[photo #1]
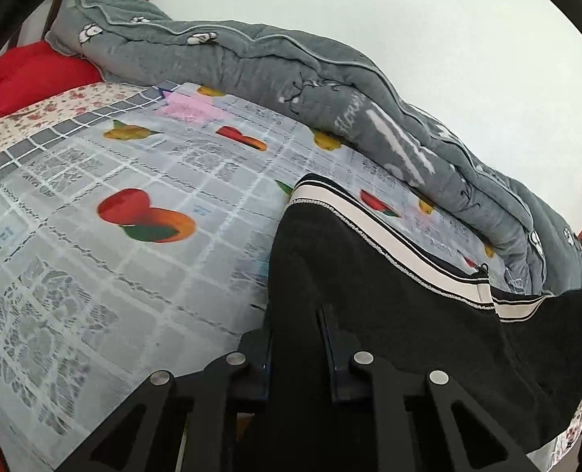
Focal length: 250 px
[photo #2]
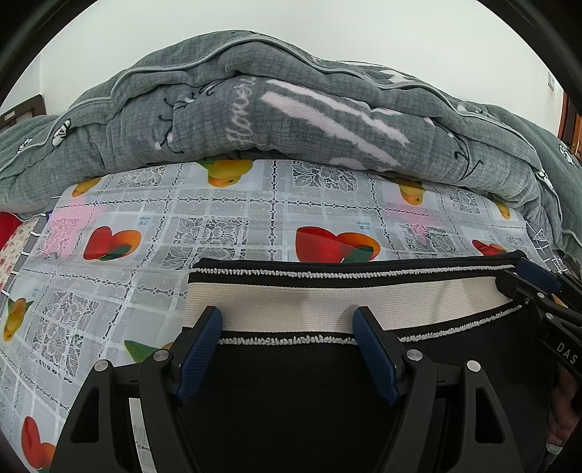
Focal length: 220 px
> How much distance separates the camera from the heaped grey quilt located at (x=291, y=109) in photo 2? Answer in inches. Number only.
8.1
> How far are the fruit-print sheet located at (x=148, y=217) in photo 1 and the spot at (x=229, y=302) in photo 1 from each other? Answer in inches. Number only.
3.5
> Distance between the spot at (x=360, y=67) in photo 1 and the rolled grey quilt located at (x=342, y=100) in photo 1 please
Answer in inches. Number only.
4.2
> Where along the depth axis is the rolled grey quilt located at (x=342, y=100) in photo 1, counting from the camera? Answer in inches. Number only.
16.2
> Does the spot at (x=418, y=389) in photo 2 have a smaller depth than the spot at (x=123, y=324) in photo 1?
Yep.
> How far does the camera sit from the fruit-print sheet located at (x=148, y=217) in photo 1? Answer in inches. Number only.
6.4
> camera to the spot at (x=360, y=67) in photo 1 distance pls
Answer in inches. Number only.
16.4
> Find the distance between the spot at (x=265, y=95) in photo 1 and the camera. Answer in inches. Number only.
17.3
